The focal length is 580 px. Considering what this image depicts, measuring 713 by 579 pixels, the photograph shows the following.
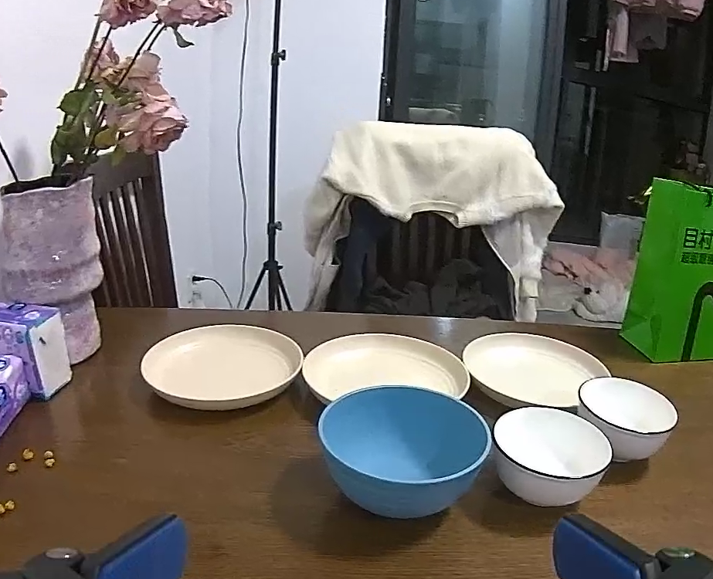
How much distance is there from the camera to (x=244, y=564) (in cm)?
42.3

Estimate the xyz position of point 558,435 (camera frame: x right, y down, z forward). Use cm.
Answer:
(20.6, 14.4, 54.7)

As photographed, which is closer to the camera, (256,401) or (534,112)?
(256,401)

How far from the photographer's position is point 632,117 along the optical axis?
3737 millimetres

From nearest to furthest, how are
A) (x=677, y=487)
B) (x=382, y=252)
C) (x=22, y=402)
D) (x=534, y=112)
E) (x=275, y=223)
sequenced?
(x=677, y=487)
(x=22, y=402)
(x=382, y=252)
(x=275, y=223)
(x=534, y=112)

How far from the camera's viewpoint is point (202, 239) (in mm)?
1954

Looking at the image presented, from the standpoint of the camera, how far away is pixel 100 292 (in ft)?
3.33

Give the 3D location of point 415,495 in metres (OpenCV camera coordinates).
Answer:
(0.046, 0.161, 0.432)

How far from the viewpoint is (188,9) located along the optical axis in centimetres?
62.5

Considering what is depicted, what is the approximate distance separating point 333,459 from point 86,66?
0.54 meters

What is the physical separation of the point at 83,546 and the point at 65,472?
113 mm

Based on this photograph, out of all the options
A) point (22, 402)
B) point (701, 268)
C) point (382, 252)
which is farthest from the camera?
point (382, 252)

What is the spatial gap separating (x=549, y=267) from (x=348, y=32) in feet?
7.12

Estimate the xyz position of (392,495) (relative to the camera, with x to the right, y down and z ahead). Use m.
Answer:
(0.028, 0.161, 0.434)

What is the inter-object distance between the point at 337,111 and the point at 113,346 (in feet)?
4.73

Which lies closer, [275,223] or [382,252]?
[382,252]

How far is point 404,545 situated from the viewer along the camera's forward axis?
453mm

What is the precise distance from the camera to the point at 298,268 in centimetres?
205.8

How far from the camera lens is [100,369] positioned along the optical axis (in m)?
0.71

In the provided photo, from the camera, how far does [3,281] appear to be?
2.200 ft

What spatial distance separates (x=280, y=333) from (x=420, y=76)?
63.96 inches

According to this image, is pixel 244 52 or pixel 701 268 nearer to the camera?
pixel 701 268

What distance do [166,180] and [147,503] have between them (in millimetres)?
1212
